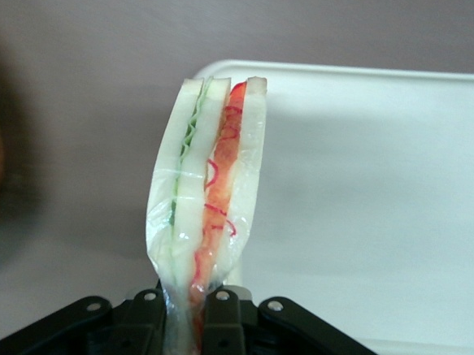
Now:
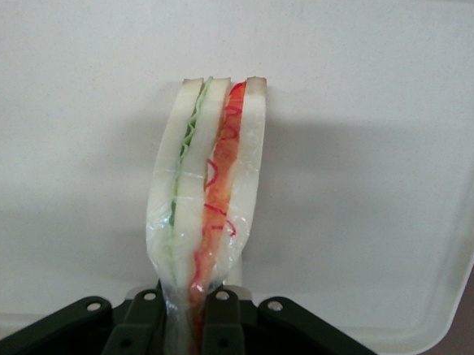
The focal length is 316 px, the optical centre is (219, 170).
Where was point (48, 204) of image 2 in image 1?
[270, 245]
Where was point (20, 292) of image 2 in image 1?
hidden
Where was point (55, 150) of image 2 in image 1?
[285, 206]
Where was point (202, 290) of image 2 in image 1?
moved
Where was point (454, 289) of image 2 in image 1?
out of view
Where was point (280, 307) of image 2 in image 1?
on the gripper
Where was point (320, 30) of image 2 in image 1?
out of view
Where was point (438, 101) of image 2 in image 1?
out of view
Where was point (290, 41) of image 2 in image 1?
out of view
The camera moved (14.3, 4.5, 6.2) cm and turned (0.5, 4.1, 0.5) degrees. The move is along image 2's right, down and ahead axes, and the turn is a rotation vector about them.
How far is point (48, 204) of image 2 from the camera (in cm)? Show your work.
Same point in image 1: (270, 245)
Lens distortion: small
Corrected for the turn = (270, 245) rotated by (-0.5, -4.1, -0.5) degrees = (248, 247)
Shift in x = 248 - 48 = 200 px
Pixels from centre = 248 - 219 = 29 px
Depth = (focal length * move right - pixels from centre * move ahead) / shift = (316 * 14.3 - 29 * 6.2) / 200 = (4518.8 - 179.8) / 200 = 4339 / 200 = 21.7 cm
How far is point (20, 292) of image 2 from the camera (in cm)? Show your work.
Same point in image 1: hidden, so can't triangulate
Depth by eye: about 23.8 cm
